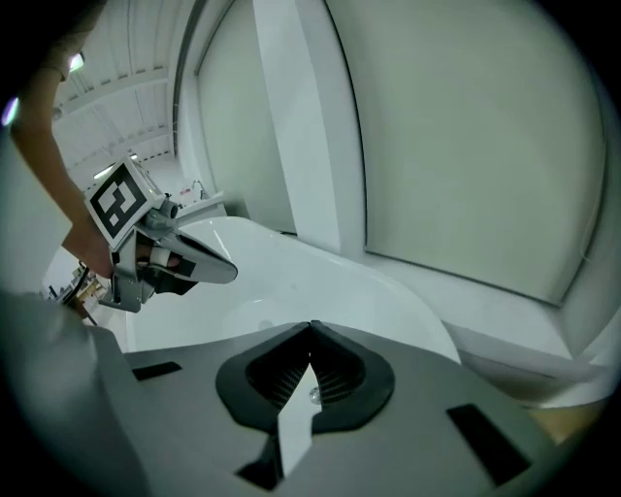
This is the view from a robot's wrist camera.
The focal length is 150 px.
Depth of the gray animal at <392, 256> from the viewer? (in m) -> not in frame
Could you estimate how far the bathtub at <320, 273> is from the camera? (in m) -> 0.483
